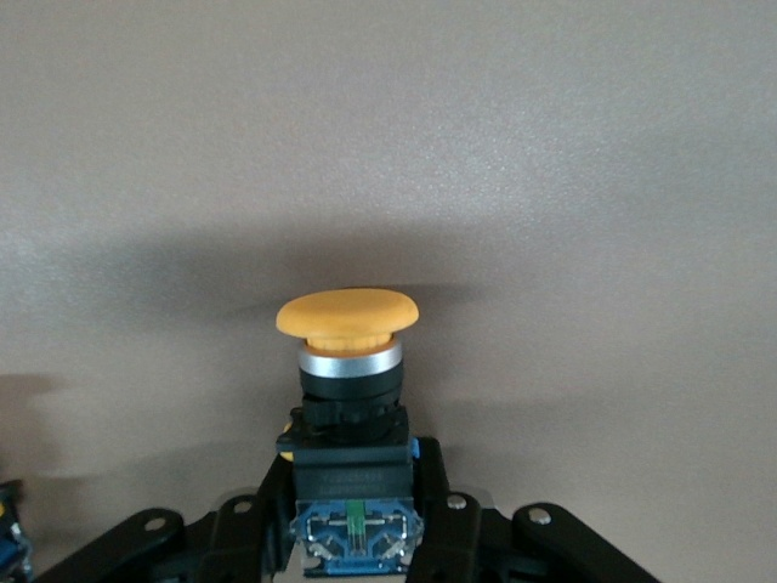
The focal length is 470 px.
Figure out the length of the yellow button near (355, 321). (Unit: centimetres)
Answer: Around 3.8 centimeters
